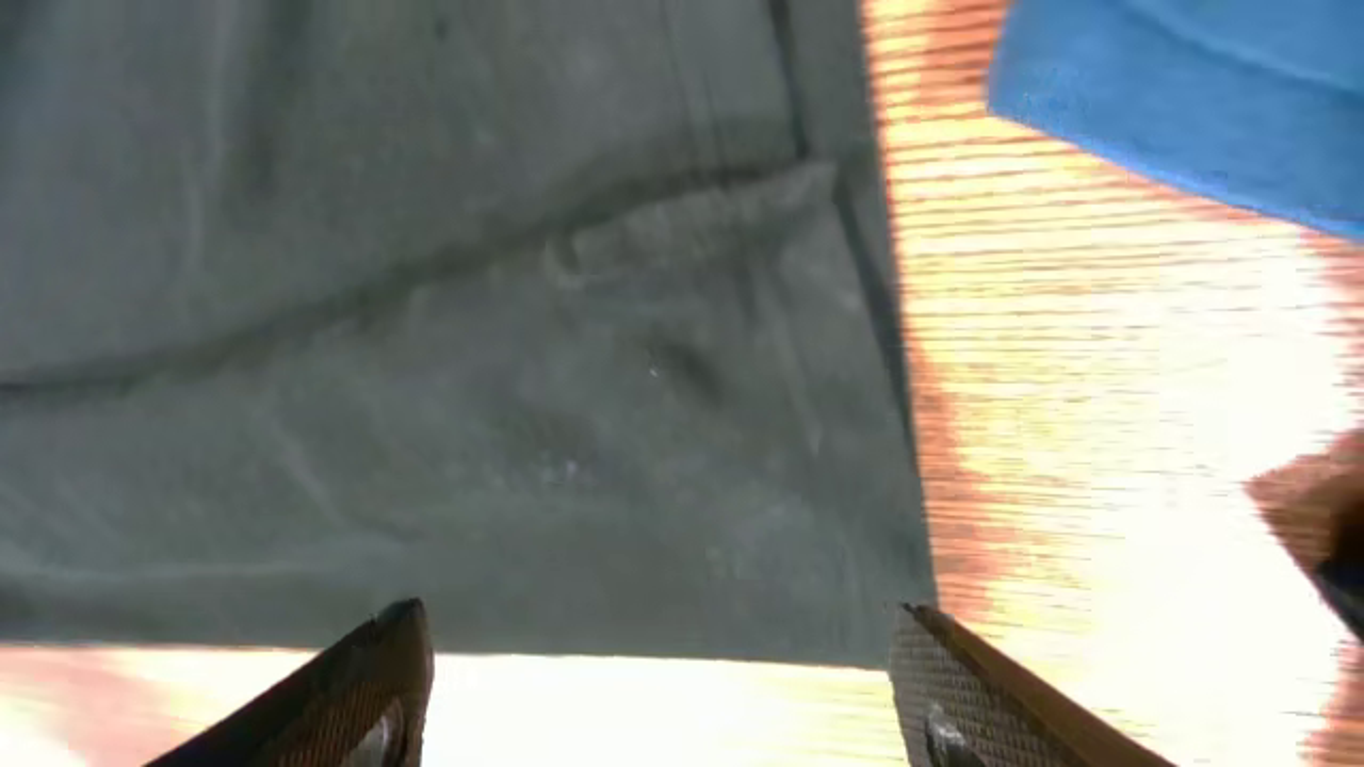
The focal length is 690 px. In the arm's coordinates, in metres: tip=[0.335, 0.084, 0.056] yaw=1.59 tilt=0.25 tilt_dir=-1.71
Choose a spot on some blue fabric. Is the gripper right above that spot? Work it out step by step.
Blue fabric: pixel (1205, 92)
Going straight down, the gripper lands at: (750, 428)
Offset right in the picture ≈ 0.066 m
Offset up in the picture ≈ 0.070 m
Picture right, in the arm's axes = (cos(yaw), sin(yaw)) = (cos(1.59), sin(1.59)) = (-0.019, 1.000)
Picture up, in the arm's axes = (-sin(yaw), cos(yaw)) = (-1.000, -0.019)
Move = offset right × picture right + offset up × picture up = 0.066 × (-0.019, 1.000) + 0.070 × (-1.000, -0.019) = (-0.071, 0.065) m
New position = tip + move = (0.335, 0.084) + (-0.071, 0.065) = (0.264, 0.149) m
Length of the move = √((-0.071)² + 0.065²) = 0.096 m
Lined up (within 0.02 m)? 0.096 ≥ 0.02, so no
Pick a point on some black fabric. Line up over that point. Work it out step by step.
Black fabric: pixel (448, 348)
Going straight down, the gripper lands at: (750, 428)
Offset right in the picture ≈ -0.075 m
Offset up in the picture ≈ 0.012 m
Picture right, in the arm's axes = (cos(yaw), sin(yaw)) = (cos(1.59), sin(1.59)) = (-0.019, 1.000)
Picture up, in the arm's axes = (-sin(yaw), cos(yaw)) = (-1.000, -0.019)
Move = offset right × picture right + offset up × picture up = -0.075 × (-0.019, 1.000) + 0.012 × (-1.000, -0.019) = (-0.011, -0.075) m
New position = tip + move = (0.335, 0.084) + (-0.011, -0.075) = (0.324, 0.009) m
Length of the move = √((-0.011)² + (-0.075)²) = 0.076 m
Lined up before moving (within 0.02 m)? 0.076 ≥ 0.02, so no
